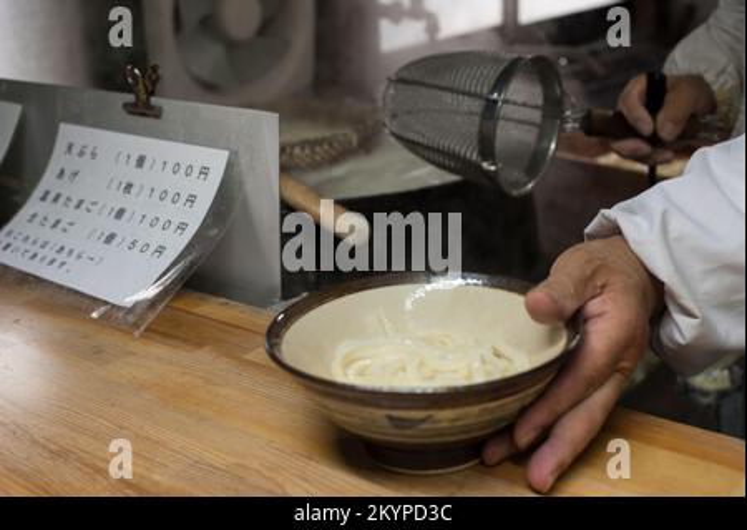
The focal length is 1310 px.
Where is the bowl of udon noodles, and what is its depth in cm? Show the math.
Pixel: (419, 361)
Opposite edges: (269, 354), (558, 368)
Span in pixels = sqrt((558 - 269)**2 + (368 - 354)**2) = 289 px
Actual span ~ 16.4 cm
Depth = focal length * actual span / span in pixels = 1310 * 16.4 / 289 = 74.3 cm
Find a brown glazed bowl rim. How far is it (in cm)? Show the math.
Pixel: (389, 283)
Opposite edges: (266, 333), (578, 339)
Span in pixels = sqrt((578 - 266)**2 + (339 - 333)**2) = 312 px
Actual span ~ 17.9 cm
Depth = focal length * actual span / span in pixels = 1310 * 17.9 / 312 = 75.2 cm
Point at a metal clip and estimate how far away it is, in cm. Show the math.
Pixel: (143, 92)
Opposite edges: (136, 68), (145, 117)
Span in pixels = sqrt((145 - 136)**2 + (117 - 68)**2) = 50 px
Actual span ~ 3.7 cm
Depth = focal length * actual span / span in pixels = 1310 * 3.7 / 50 = 96.9 cm
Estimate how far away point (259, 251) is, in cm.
95.6
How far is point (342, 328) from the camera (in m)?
0.771
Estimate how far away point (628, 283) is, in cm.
75.1
